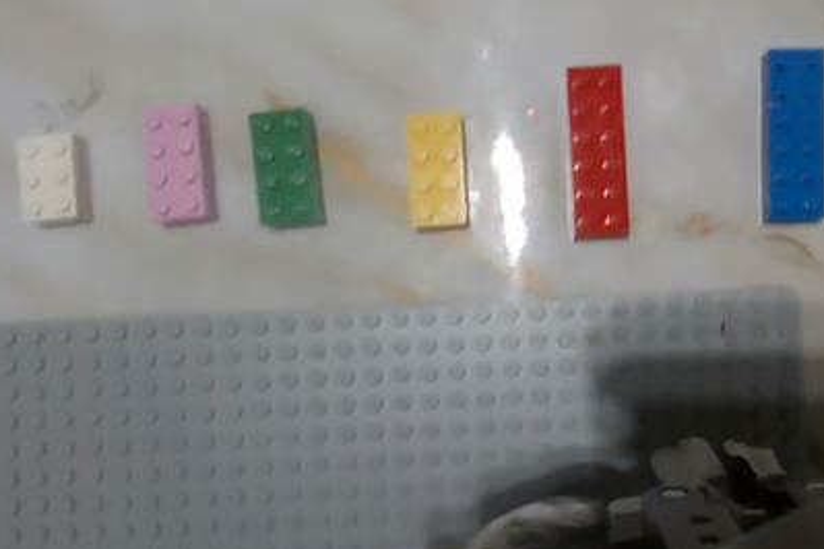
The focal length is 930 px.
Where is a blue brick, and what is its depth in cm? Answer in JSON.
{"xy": [796, 135], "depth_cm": 26.4}
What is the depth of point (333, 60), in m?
0.27
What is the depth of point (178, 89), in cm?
27.4
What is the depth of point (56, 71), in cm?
27.4
